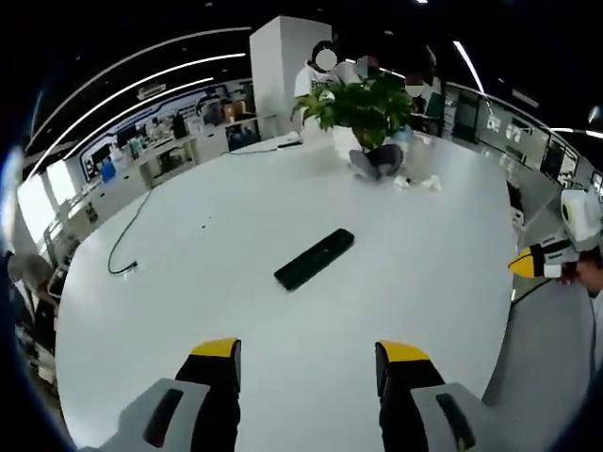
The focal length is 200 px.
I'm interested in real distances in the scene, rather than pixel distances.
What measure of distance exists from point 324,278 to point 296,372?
0.474ft

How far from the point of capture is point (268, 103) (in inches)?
97.92

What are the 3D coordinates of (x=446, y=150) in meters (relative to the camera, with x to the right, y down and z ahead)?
(0.730, -0.497, 0.816)

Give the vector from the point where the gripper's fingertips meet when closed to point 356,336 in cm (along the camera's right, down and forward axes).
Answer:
(5.8, 6.8, 9.9)

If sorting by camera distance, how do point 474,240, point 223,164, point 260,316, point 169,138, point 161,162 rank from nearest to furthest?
point 260,316 < point 474,240 < point 223,164 < point 169,138 < point 161,162

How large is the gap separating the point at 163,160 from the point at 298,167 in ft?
13.963

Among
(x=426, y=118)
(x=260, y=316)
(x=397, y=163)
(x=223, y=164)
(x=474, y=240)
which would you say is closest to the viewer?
(x=260, y=316)

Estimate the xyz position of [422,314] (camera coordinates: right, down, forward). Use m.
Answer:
(0.154, 0.102, 0.232)

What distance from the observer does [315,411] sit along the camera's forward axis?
157 millimetres

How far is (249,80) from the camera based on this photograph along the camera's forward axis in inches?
152.73

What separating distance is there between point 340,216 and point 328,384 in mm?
313

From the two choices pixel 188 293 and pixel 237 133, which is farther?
pixel 237 133

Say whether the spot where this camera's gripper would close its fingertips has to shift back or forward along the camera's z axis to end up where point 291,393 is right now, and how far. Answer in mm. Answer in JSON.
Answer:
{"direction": "forward", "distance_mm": 51}

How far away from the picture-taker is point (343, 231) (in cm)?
35.2

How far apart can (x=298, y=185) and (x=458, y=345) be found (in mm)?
498

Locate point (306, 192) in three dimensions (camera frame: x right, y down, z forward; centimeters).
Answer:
(-1.3, -12.2, 48.6)

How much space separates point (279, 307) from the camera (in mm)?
262

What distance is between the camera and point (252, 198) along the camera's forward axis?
488mm

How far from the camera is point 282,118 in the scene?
7.963ft

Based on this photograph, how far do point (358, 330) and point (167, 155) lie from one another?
4791 mm

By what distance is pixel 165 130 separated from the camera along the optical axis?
9.896ft

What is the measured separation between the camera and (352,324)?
0.777ft

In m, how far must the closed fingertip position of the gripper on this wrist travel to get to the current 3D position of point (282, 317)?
0.141

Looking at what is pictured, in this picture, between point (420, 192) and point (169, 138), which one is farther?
point (169, 138)

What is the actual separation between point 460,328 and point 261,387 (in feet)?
0.901

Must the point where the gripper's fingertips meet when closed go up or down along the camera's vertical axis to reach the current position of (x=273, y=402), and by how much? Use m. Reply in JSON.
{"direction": "down", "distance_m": 0.130}

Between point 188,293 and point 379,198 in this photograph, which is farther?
point 379,198
